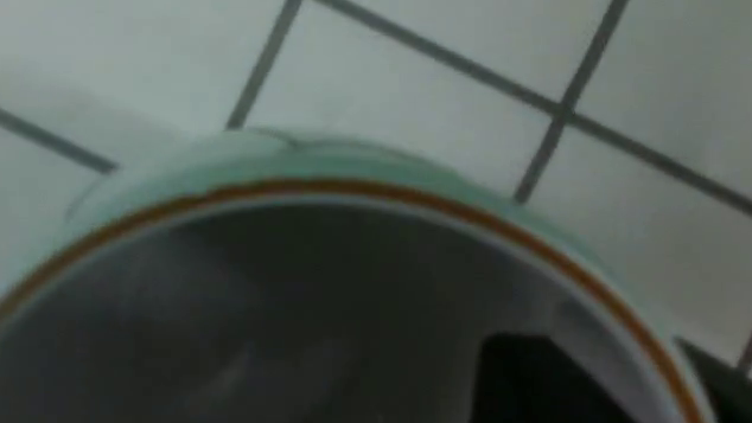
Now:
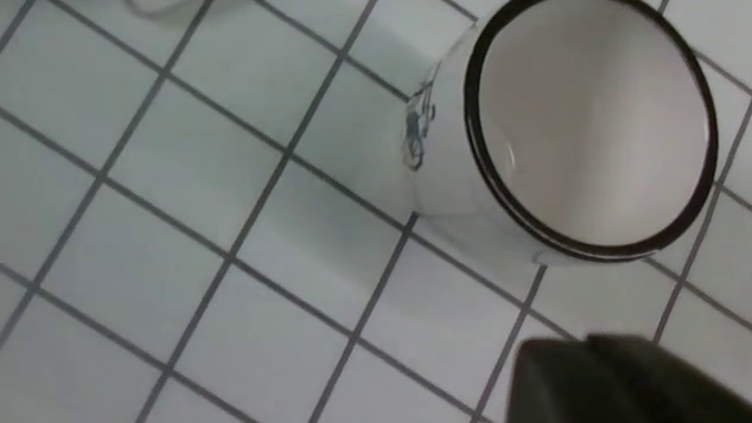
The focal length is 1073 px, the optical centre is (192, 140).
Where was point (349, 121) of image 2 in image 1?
[690, 27]
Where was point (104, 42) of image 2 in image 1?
out of view
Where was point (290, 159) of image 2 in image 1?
[568, 125]
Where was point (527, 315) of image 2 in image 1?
out of view
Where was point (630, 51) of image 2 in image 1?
out of view
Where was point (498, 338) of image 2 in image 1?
out of view
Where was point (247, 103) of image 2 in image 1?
[476, 24]
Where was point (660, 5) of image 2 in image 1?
out of view
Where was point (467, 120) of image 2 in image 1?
out of view
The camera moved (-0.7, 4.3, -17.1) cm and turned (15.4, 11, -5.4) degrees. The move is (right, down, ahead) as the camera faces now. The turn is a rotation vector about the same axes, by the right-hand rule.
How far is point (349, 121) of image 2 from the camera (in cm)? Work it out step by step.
Match in image 1: (690, 27)
Lens distortion: small
With the camera's turn undone = (690, 27) rotated by (-15.4, -11, 5.4) degrees = (456, 352)
Parallax in y = 352 − 121 = 231 px
Pixels from centre = 352 − 140 = 212 px
Depth = (focal length × move down − pixels from centre × move ahead) / parallax = (1073 × 4.3 − 212 × (-17.1)) / 231 = (4613.9 − (-3625.2)) / 231 = 8239.1 / 231 = 35.7 cm
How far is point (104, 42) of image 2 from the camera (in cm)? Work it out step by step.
Match in image 1: out of view, so can't triangulate
Depth ≈ 33.9 cm
